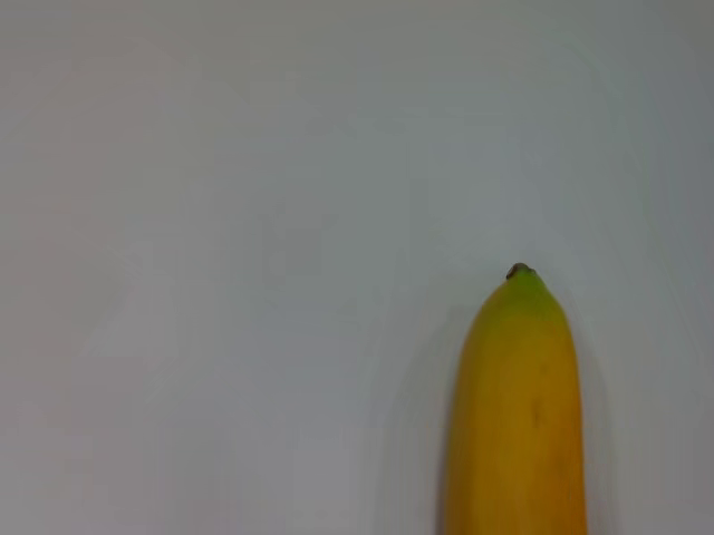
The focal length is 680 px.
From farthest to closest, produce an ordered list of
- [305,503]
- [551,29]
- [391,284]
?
[551,29] → [391,284] → [305,503]

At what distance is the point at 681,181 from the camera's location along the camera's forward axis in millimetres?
306

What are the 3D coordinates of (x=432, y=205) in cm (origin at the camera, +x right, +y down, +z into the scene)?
(3.7, -2.9, 30.1)

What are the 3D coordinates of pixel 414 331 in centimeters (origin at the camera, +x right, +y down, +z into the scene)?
(2.6, 2.4, 26.7)

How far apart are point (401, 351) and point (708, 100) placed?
20.4 centimetres

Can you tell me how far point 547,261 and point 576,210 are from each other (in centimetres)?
3.1

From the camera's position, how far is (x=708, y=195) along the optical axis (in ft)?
0.991

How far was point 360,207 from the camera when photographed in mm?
301

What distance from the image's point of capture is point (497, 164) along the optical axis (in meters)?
0.313

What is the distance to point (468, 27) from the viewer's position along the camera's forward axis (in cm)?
36.4

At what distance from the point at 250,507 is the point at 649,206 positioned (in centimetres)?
20.8

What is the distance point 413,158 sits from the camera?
0.316 meters

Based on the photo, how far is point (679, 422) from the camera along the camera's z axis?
24.7 centimetres

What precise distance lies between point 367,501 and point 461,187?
0.144m

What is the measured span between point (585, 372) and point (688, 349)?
43 millimetres

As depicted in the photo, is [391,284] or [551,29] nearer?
[391,284]

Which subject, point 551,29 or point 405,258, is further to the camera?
point 551,29

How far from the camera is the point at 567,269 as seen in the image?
28.2 cm

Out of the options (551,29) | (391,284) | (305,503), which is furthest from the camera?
(551,29)

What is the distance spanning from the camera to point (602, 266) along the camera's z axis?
283 millimetres

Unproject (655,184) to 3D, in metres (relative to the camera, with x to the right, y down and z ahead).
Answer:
(0.136, -0.038, 0.306)

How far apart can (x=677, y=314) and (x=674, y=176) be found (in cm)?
7.2
